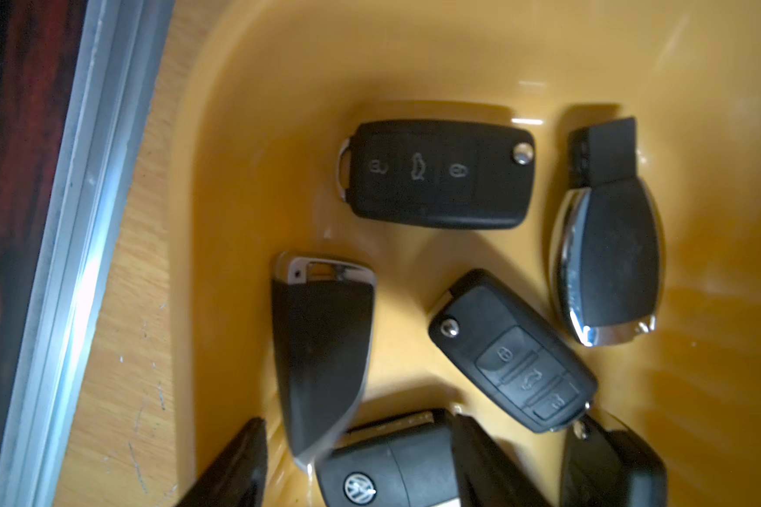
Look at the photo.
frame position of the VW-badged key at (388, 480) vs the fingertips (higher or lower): lower
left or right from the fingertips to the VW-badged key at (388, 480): right
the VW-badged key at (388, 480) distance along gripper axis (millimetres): 8
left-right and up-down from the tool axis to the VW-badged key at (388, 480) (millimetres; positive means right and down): (14, 41)
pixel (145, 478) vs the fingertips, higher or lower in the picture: lower
